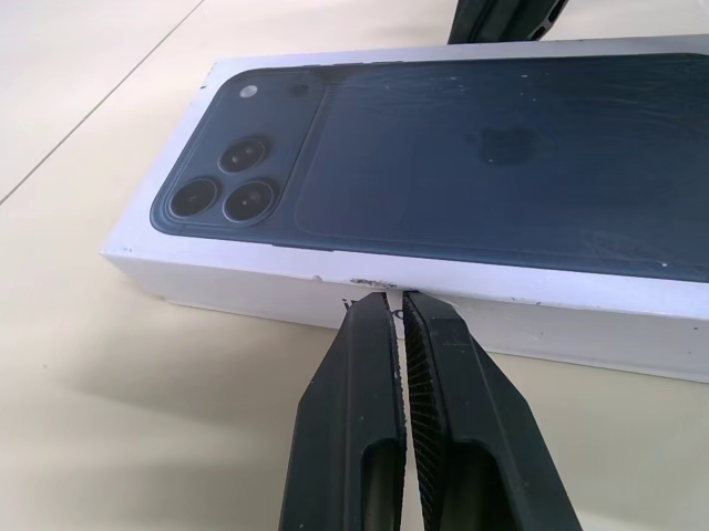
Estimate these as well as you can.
Which is further off, the point at (536, 102) or the white box located at (499, 315)? Answer: The point at (536, 102)
Which of these is closer to the viewer: the point at (512, 53) or the point at (281, 269)? Answer: The point at (281, 269)
closer to camera: the point at (527, 225) or the point at (243, 329)? Answer: The point at (527, 225)
camera to the point at (451, 162) distance pls Answer: 11.5 cm
Taking depth into account, what's the distance between the point at (281, 269) and the white box located at (499, 315)? Answer: 5.3 cm
Quick one: depth of the point at (701, 267)? Answer: 8.9 cm
how far between the point at (536, 102) and the point at (527, 225) Answer: 4.5 cm
